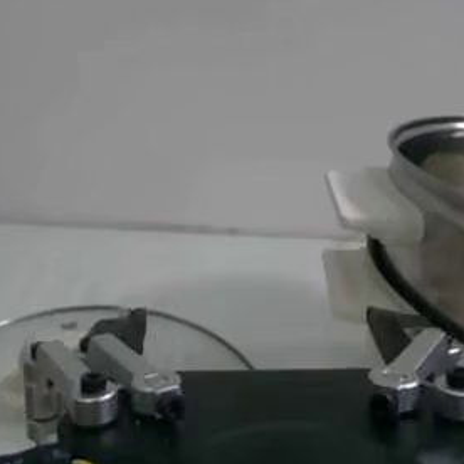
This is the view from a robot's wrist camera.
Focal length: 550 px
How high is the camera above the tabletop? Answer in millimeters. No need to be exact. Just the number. 315
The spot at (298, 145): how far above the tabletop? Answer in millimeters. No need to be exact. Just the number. 120
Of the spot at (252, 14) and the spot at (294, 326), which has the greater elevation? spot at (252, 14)
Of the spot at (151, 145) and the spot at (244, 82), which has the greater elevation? spot at (244, 82)
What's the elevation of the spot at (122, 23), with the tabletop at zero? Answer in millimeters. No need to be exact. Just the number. 250
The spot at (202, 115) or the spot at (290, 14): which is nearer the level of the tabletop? spot at (202, 115)
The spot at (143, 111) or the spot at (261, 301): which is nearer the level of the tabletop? spot at (261, 301)
